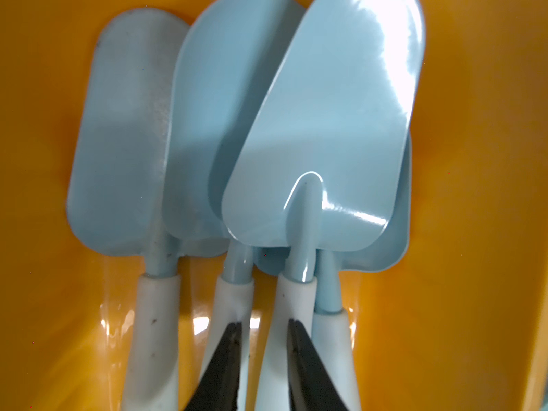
**Question:** In the camera on the hand, the shovel @ (116, 177) is how much up or down from the gripper center line in inches? Just the number. Positive means up.
**Answer:** 2.1

**Question:** distance left right from fingers to the shovel @ (116, 177) in inches? Just the number. Use signs: + is right.
**Answer:** -2.4

**Question:** What is the projected distance from the fingertips to the shovel @ (116, 177) along the approach direction in inches? Just the number.
**Answer:** 1.0

